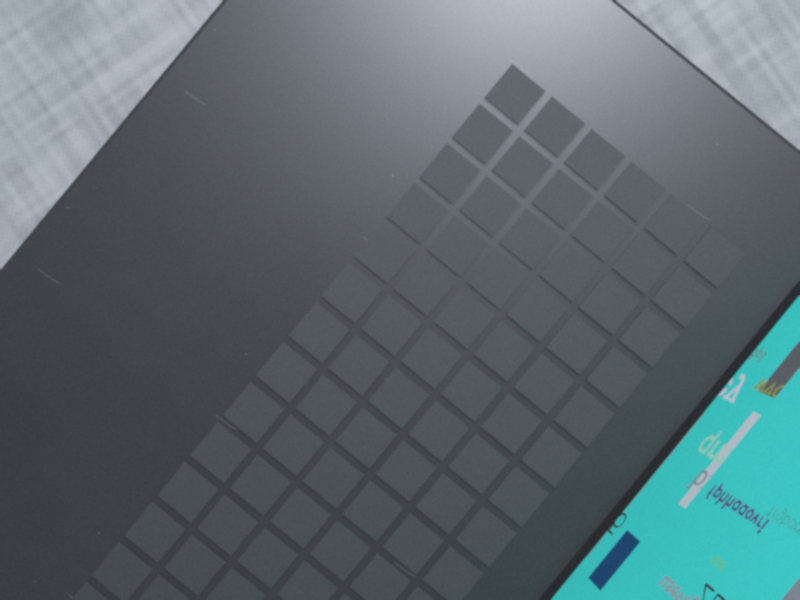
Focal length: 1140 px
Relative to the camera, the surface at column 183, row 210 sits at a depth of 42.4 cm.
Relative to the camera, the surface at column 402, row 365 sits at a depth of 42.3 cm.
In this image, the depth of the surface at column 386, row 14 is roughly 42.4 cm.
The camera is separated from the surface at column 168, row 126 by 42.4 cm.
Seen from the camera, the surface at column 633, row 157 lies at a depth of 42.4 cm.
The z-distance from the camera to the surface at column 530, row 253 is 42.2 cm.
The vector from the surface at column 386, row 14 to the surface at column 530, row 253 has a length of 10.3 cm.
